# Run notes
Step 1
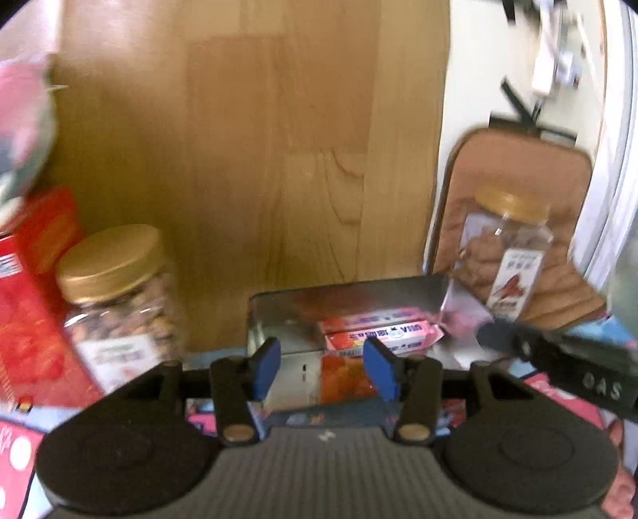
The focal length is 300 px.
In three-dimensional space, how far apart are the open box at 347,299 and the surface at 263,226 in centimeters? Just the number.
11.6
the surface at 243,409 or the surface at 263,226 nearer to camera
surface at 243,409
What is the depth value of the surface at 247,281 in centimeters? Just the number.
33.2
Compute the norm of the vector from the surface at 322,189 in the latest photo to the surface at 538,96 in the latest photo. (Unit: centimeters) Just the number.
33.3
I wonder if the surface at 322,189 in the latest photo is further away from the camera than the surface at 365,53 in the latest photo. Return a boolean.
true
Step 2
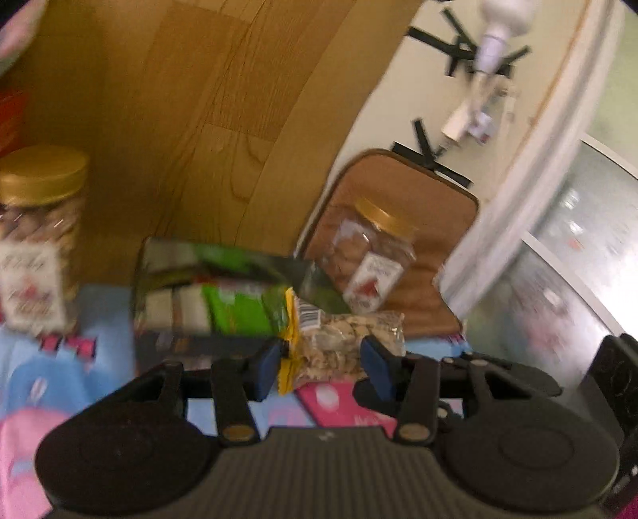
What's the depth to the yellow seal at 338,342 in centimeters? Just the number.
15.5
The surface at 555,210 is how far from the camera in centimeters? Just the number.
47.8
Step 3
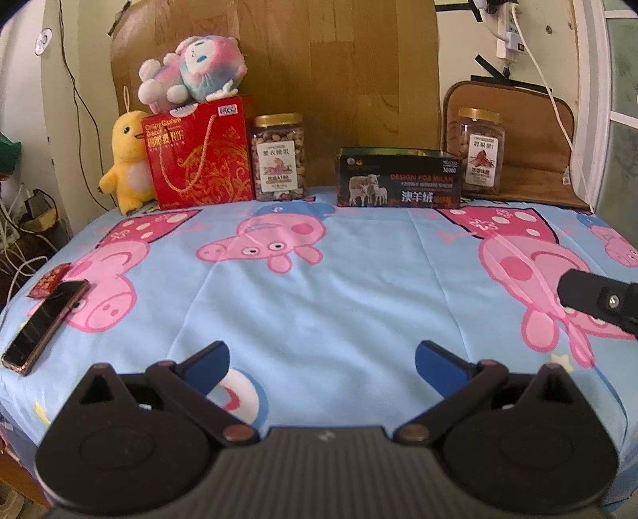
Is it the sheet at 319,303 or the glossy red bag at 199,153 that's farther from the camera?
glossy red bag
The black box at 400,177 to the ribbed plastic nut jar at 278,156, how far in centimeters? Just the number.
20.5
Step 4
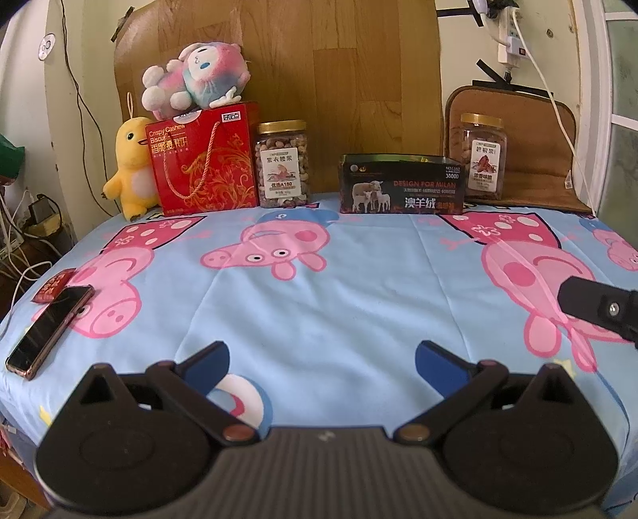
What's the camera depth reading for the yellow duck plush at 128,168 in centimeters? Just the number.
48.9
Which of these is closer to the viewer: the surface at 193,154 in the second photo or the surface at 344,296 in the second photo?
surface at 193,154 in the second photo
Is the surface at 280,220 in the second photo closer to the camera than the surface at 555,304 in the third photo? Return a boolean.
false
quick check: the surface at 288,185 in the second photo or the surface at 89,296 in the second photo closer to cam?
surface at 89,296 in the second photo
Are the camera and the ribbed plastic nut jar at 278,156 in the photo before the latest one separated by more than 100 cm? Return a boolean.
false
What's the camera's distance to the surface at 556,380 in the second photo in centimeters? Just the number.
43.8
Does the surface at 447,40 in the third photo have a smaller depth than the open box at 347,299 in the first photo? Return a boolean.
false
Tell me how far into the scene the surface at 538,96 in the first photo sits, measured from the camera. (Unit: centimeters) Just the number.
27.3
